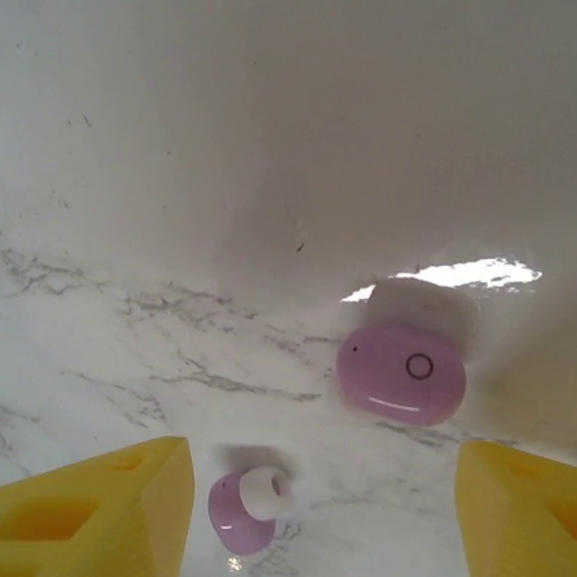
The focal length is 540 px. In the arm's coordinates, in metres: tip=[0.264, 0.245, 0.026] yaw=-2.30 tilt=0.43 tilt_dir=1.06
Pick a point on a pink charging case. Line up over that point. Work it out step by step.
Pink charging case: pixel (399, 370)
Going straight down, the gripper lands at: (361, 394)
Gap right in the image: about 0.010 m
Gap up in the image: about 0.019 m
Image right, in the arm's axes = (cos(yaw), sin(yaw)) = (cos(-2.30), sin(-2.30)) = (-0.666, -0.746)
Image up, in the arm's axes = (-sin(yaw), cos(yaw)) = (0.746, -0.666)
Move = gap right * image right + gap up * image up = 0.010 * (-0.666, -0.746) + 0.019 * (0.746, -0.666) = (0.008, -0.020) m
Target = tip + move = (0.264, 0.245) + (0.008, -0.020) = (0.272, 0.225) m
Length of the move = sqrt(0.008^2 + (-0.020)^2) = 0.022 m
Lined up before moving (within 0.02 m)? 0.022 >= 0.02, so no
